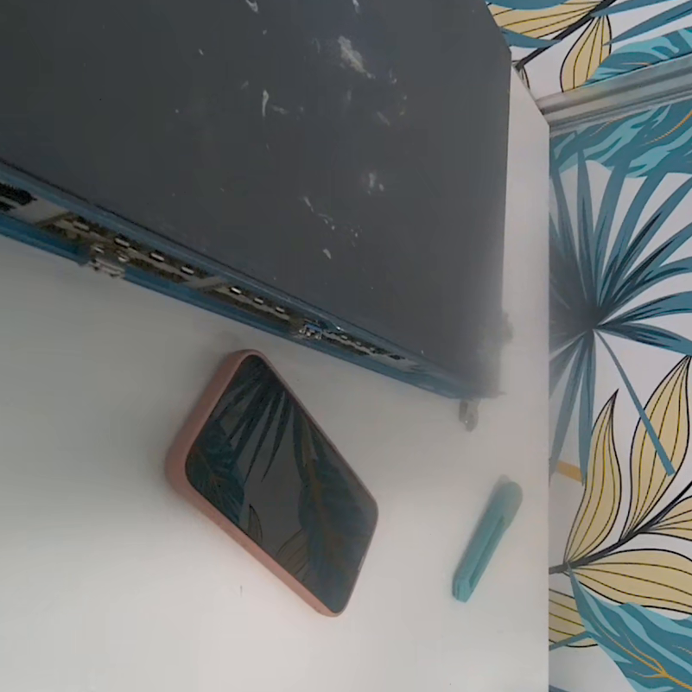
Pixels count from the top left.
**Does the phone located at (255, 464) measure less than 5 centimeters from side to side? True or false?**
false

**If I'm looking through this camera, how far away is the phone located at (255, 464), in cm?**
about 28.2 centimeters

